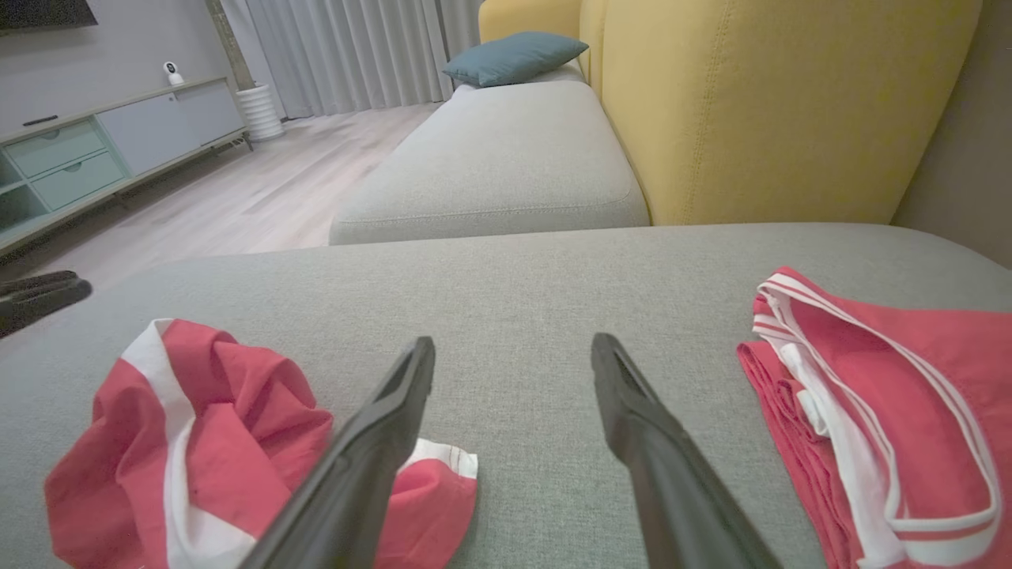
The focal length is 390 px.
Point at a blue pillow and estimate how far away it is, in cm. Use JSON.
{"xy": [507, 60], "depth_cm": 148.5}
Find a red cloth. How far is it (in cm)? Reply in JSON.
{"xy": [174, 480], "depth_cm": 17.1}
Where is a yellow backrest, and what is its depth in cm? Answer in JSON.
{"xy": [775, 97], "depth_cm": 43.5}
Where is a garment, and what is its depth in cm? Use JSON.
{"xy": [880, 380], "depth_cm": 20.8}
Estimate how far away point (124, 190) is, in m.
2.221
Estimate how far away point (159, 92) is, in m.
2.080
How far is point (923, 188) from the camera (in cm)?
47.6
